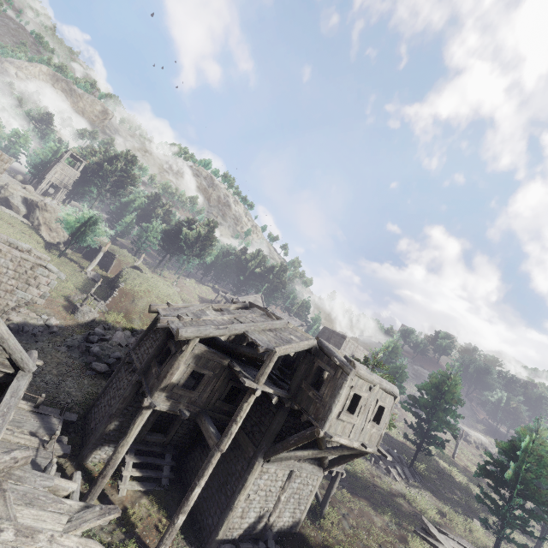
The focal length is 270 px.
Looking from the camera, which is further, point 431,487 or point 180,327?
point 431,487

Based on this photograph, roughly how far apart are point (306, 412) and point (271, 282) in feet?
188

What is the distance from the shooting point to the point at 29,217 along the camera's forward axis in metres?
38.5

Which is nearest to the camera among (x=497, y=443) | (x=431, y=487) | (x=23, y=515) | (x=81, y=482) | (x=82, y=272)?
(x=23, y=515)

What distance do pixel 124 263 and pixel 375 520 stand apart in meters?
40.0

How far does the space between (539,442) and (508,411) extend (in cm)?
6403

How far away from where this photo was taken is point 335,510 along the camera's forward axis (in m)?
17.0

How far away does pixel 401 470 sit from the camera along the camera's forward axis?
2544 centimetres

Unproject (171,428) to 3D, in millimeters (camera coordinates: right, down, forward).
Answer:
(-5604, 8465, 15008)

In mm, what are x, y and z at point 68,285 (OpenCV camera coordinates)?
(-20868, 1171, 27766)

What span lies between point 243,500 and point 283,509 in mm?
3055

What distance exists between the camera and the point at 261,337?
42.9ft

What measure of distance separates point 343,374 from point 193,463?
9886mm

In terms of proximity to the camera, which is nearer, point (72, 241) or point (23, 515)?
point (23, 515)

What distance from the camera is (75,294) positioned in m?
26.8

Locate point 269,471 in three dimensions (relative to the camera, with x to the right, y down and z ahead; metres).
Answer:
(-0.22, 9.18, 12.74)

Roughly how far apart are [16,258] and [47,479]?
46.4 ft

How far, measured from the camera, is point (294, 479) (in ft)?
45.3

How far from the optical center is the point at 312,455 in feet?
41.9

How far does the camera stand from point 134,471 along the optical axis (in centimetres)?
1316

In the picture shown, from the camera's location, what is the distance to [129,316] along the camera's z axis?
27344 millimetres

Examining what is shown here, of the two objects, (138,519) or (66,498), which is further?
(138,519)

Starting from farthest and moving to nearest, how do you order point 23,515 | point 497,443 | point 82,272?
point 82,272
point 497,443
point 23,515
